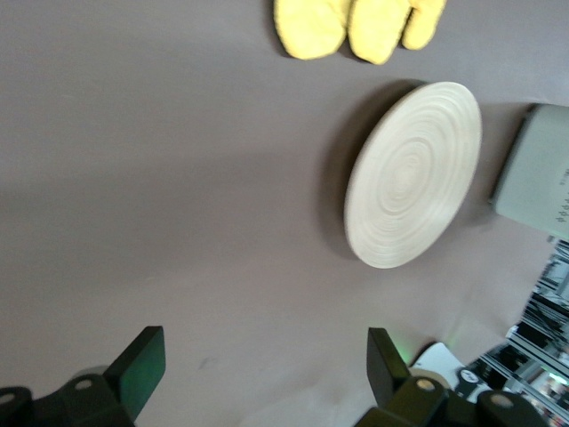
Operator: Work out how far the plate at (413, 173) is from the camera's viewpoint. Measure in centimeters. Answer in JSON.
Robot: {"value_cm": 55.7}
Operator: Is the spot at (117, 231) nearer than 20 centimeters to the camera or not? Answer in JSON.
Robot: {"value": false}
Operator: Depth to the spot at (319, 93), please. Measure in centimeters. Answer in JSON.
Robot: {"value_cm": 41.3}
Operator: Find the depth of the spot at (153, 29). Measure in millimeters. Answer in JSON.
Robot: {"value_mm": 292}
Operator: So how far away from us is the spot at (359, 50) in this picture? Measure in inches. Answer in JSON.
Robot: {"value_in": 15.3}
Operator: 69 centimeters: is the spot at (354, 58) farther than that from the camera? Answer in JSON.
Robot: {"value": false}
